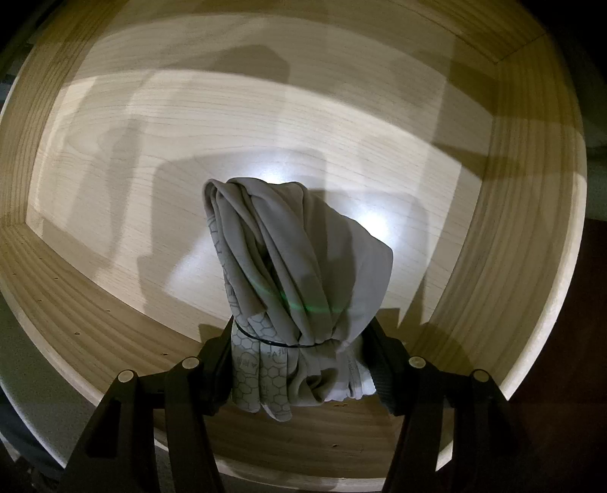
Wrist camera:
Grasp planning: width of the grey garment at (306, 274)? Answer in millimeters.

64

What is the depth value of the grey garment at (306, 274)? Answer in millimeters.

78

